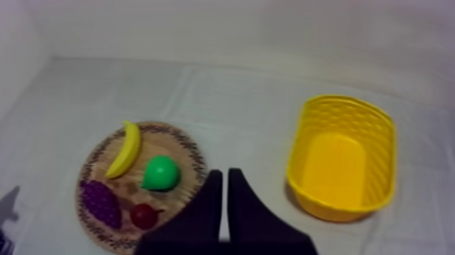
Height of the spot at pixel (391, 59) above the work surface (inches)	3.8
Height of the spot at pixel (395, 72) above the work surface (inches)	2.6
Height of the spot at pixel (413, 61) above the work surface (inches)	4.2
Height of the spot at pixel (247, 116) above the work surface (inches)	0.0
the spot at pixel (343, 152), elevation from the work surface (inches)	0.0
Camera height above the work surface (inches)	18.2
